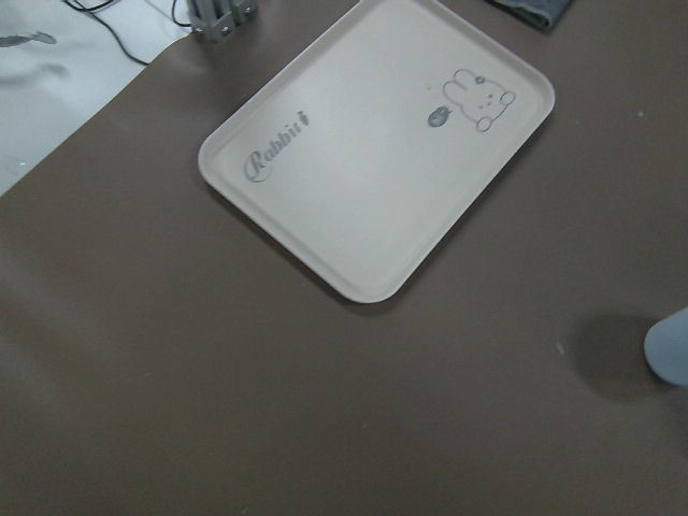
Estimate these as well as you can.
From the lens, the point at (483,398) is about 41.4 cm away.
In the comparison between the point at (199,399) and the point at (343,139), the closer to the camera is the point at (199,399).
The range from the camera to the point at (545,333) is 43.2 cm.
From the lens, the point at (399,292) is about 43.7 cm away.
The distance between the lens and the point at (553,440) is 40.7 cm.
